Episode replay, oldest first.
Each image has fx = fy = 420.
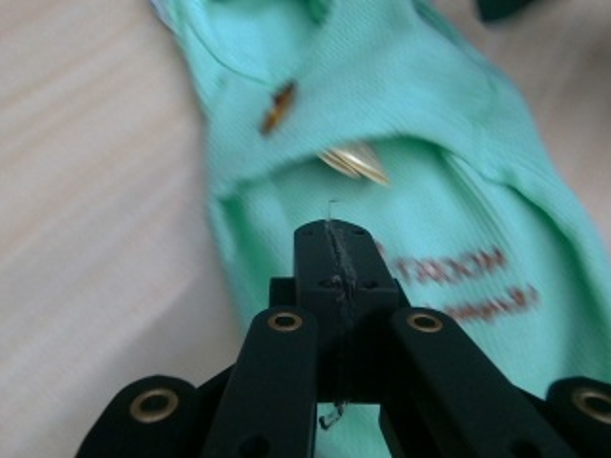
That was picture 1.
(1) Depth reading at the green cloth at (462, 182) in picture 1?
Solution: 165 millimetres
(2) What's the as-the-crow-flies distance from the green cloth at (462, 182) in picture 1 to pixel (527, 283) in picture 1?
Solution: 45 millimetres
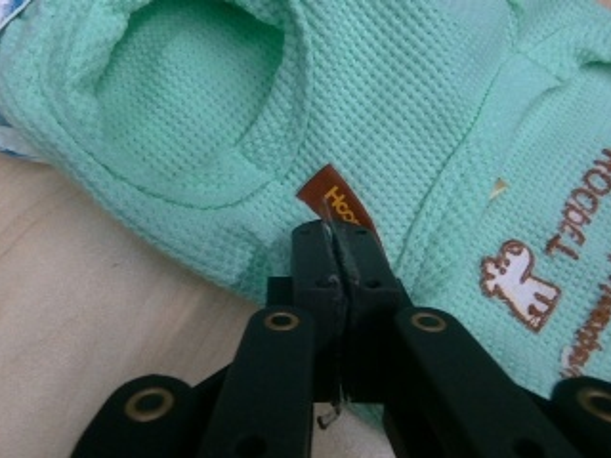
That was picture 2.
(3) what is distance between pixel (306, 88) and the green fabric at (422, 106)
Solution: 34 millimetres
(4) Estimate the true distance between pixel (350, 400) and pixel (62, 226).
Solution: 88 millimetres
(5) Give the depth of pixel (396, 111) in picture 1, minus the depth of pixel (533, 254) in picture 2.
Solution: 29 millimetres
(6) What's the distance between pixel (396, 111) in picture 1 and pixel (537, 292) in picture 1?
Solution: 87 millimetres
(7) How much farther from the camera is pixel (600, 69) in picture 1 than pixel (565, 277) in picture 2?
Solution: 98 millimetres
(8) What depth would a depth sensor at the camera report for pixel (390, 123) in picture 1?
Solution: 155 millimetres
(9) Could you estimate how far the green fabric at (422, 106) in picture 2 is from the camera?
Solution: 119 millimetres
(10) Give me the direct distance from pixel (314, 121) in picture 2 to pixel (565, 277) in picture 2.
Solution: 90 millimetres
